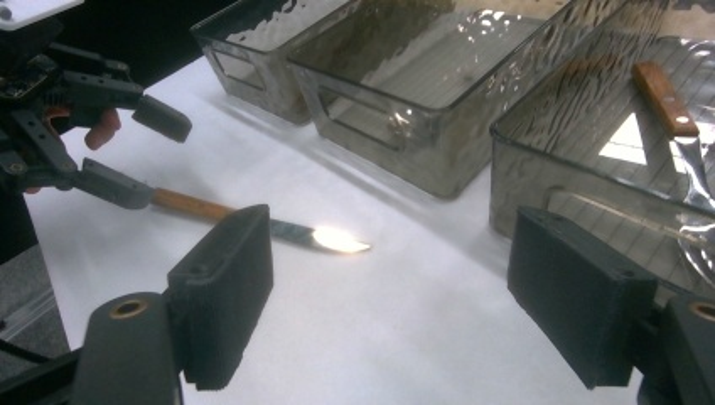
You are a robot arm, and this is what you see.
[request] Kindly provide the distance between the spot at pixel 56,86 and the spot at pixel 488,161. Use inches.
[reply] around 11.7 inches
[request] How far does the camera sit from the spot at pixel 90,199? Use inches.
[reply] around 13.7 inches
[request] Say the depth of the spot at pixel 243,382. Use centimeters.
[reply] around 20.1 centimeters
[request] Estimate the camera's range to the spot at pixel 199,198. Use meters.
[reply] around 0.314 meters
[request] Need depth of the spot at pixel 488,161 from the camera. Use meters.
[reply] around 0.259 meters
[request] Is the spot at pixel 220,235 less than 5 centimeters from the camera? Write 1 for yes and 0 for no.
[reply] 0
